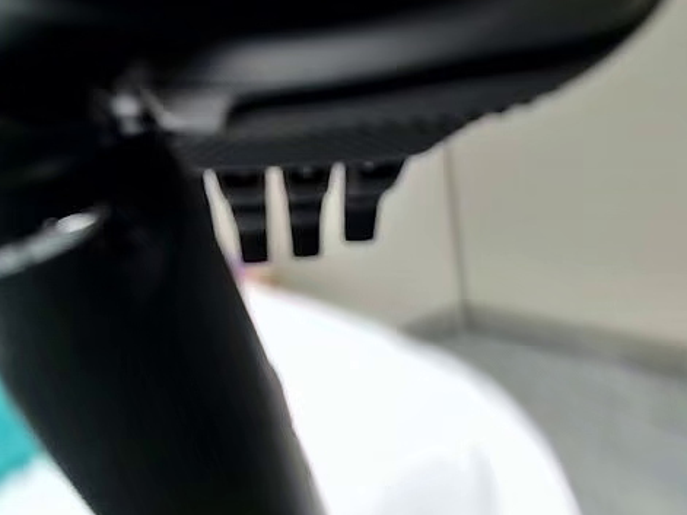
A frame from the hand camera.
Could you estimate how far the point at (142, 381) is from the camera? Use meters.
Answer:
Around 0.072 meters
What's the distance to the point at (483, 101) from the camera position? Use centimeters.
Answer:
Around 6.4 centimeters
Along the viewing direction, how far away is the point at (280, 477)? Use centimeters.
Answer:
Around 9.8 centimeters
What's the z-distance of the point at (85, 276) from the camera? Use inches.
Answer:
Around 2.3 inches
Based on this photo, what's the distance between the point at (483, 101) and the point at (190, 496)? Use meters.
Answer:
Around 0.085 meters
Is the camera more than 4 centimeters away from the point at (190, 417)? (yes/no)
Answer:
Yes
